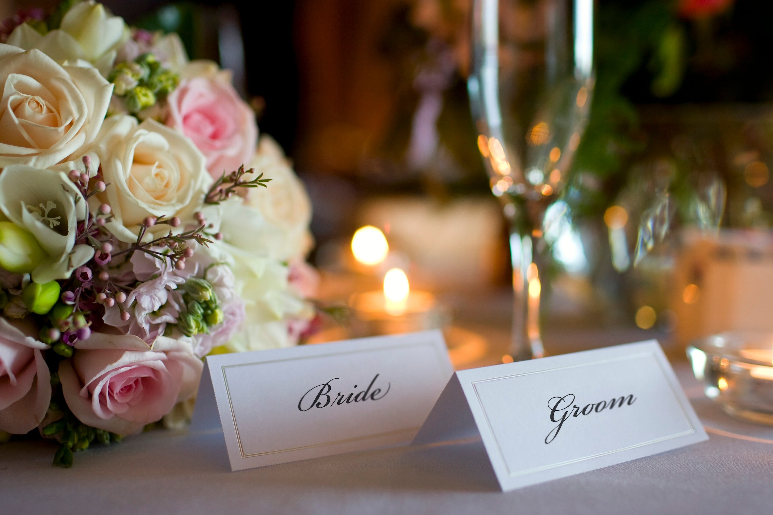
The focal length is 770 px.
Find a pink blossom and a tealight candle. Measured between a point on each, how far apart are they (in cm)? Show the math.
Pink blossom: at (127, 380), depth ≈ 31.0 cm
Tealight candle: at (396, 308), depth ≈ 51.5 cm
Gap across the image ≈ 11.3 cm
Depth gap = 51.5 − 31.0 = 20.5 cm
Total distance = √(gap across the image² + depth gap²) = √(11.3² + 20.5²) = 23.4 cm
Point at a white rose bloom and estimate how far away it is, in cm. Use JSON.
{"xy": [148, 174], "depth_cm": 31.3}
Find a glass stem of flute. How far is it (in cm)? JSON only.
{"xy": [524, 299], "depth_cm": 42.2}
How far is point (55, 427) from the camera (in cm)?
30.9
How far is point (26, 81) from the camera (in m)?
0.30
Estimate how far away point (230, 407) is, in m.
0.30
